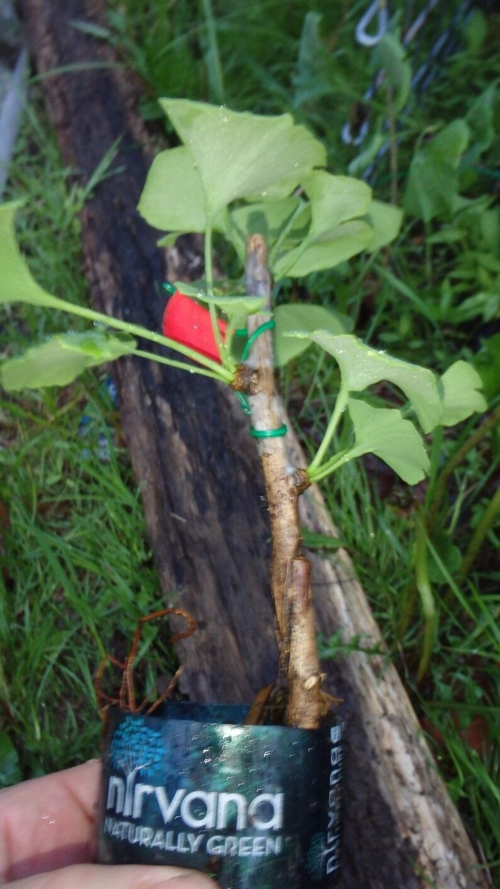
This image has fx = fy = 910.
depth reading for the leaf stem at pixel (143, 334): 8.7 inches
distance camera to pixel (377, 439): 9.1 inches
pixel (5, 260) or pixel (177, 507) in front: pixel (5, 260)
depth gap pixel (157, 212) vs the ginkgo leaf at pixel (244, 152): 1.5 inches
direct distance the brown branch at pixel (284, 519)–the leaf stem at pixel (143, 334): 2.4 inches
